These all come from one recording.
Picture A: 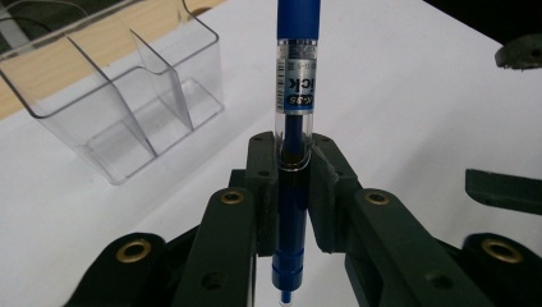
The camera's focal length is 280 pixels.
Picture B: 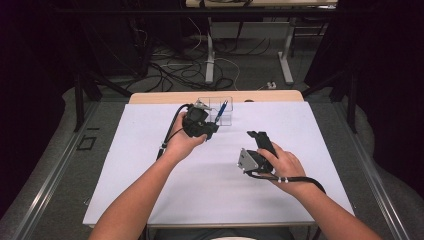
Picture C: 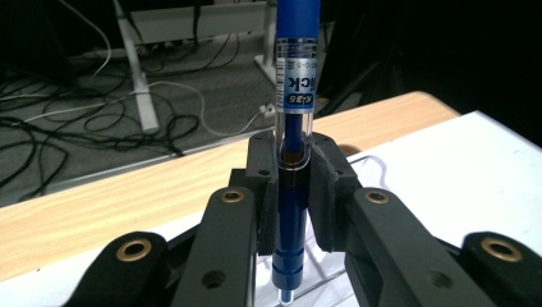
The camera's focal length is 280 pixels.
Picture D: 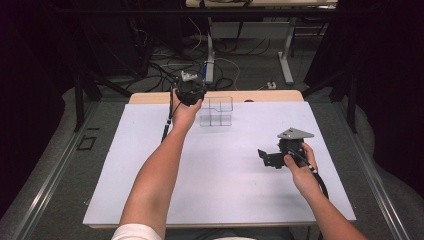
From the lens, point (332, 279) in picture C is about 240 mm away.
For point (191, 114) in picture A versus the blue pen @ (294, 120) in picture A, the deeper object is point (191, 114) in picture A.
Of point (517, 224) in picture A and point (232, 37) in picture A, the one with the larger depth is point (232, 37) in picture A.
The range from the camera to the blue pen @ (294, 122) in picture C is 96 mm.
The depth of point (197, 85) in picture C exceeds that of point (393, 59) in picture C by 322 mm.
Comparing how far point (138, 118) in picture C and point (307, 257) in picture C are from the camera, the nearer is point (307, 257) in picture C.
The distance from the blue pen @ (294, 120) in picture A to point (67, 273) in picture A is 218 mm.
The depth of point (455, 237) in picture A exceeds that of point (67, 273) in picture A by 37 mm.
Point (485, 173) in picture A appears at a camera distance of 163 mm.
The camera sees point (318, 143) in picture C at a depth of 104 mm.
